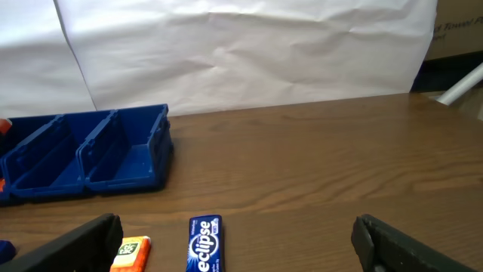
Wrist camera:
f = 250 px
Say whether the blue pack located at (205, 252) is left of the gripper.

Yes

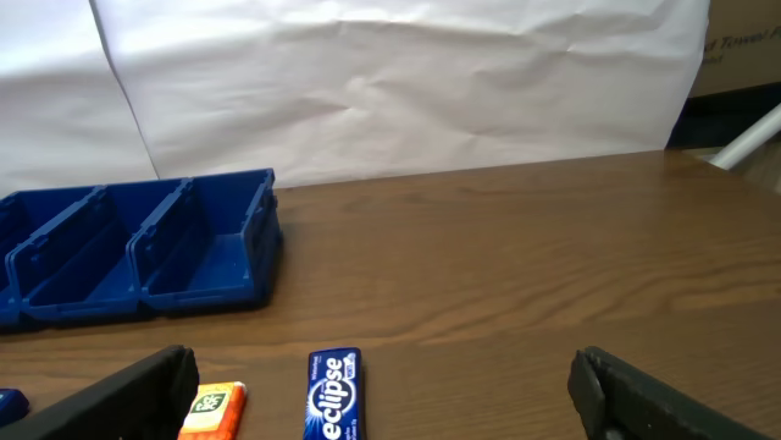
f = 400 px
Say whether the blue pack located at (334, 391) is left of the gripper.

Yes

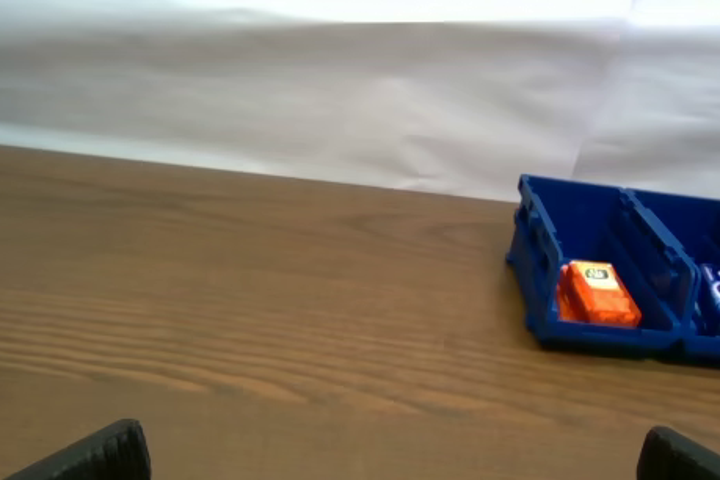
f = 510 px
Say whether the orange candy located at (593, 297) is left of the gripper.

No

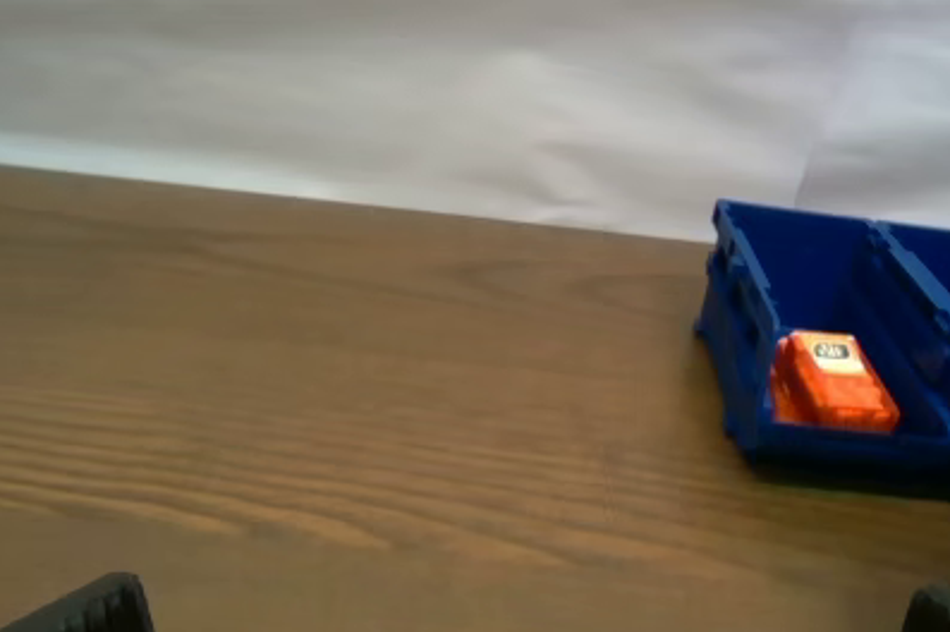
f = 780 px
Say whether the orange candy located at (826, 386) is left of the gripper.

No

